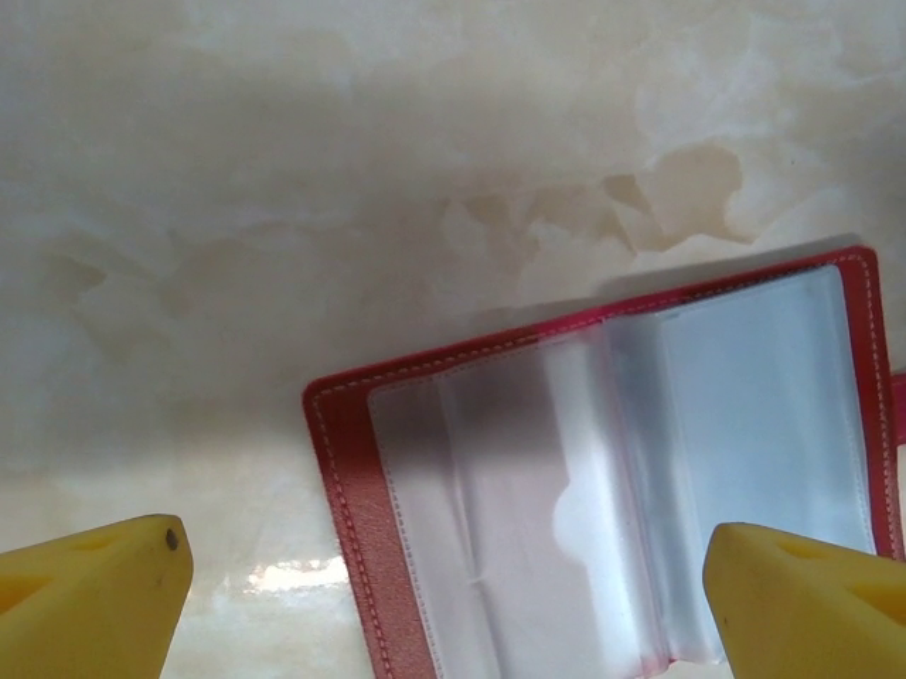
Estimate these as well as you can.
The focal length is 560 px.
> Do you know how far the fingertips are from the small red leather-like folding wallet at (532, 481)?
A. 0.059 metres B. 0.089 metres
A
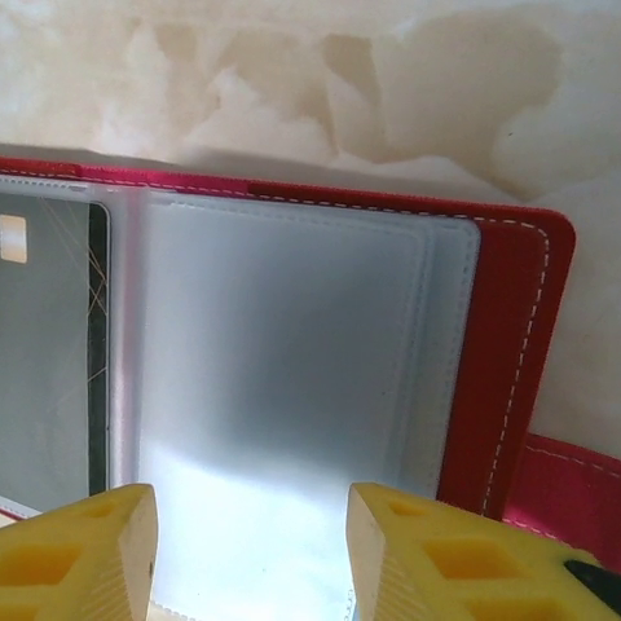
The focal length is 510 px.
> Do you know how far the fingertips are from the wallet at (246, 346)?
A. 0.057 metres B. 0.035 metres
B
